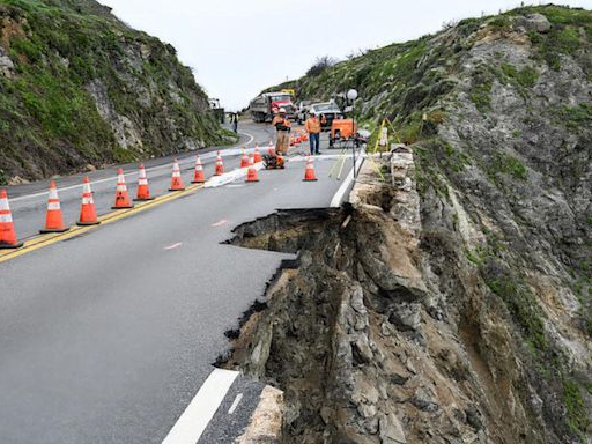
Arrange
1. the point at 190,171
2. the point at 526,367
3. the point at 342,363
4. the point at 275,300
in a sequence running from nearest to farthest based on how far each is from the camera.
1. the point at 275,300
2. the point at 342,363
3. the point at 526,367
4. the point at 190,171

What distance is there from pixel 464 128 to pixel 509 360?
535 inches

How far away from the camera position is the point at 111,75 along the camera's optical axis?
30.2 meters

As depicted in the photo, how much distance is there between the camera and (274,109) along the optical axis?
61.4 metres

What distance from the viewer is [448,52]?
120ft

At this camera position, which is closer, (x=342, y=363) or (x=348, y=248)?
(x=342, y=363)

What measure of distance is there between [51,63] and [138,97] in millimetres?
6677

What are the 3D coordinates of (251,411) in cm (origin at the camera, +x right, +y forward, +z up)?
(-29, 392, -123)

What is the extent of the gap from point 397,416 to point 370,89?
50.8m

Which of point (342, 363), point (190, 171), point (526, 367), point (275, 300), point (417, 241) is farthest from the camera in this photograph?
point (190, 171)

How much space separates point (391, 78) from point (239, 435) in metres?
52.6

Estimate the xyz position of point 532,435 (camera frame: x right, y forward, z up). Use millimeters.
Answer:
(5508, 13916, -4969)

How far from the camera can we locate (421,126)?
25.1m

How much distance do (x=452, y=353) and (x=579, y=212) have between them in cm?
1754

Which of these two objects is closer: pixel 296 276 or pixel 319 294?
pixel 296 276

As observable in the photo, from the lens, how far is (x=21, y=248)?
8.44 m

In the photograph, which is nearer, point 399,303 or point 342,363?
point 342,363

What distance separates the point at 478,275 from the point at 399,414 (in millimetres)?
9041

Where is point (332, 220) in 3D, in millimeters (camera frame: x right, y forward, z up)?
(670, 11038, 32)

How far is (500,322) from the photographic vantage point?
52.3ft

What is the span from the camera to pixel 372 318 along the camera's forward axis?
10356 mm

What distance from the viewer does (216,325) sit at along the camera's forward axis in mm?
5457

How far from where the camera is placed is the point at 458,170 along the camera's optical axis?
2289 centimetres
